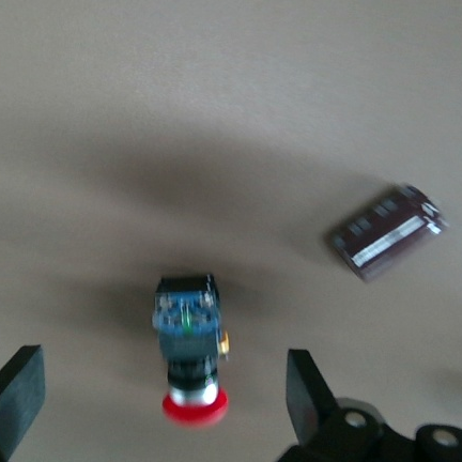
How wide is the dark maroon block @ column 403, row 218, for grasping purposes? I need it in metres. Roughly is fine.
~0.03 metres.

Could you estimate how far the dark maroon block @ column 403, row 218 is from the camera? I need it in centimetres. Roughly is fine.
~21 centimetres.

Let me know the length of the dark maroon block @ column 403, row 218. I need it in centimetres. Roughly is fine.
~5 centimetres.

